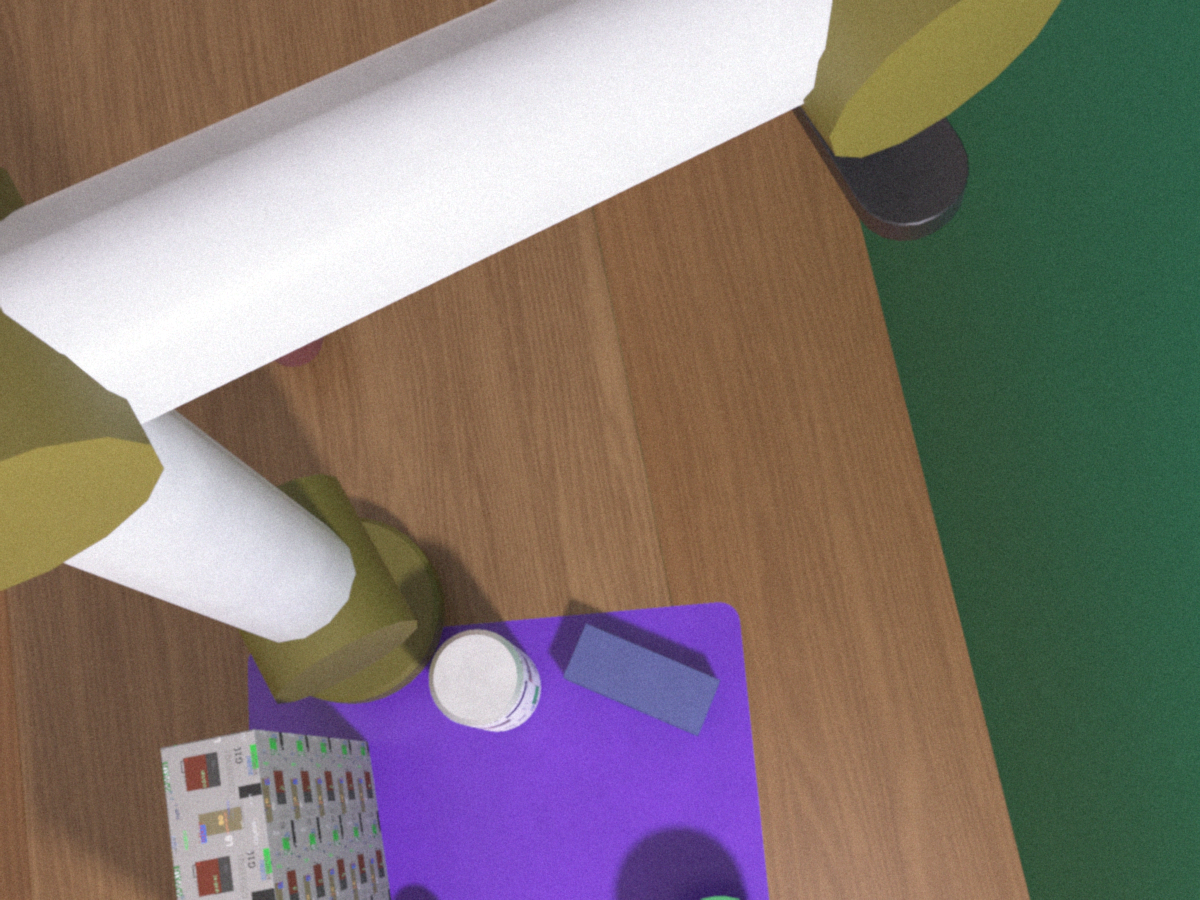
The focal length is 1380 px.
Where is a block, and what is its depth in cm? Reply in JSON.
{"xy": [641, 679], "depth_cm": 102.8}
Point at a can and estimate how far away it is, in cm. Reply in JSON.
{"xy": [484, 681], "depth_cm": 95.0}
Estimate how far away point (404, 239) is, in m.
0.480
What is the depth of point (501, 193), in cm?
48.9
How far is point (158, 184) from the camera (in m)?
0.458
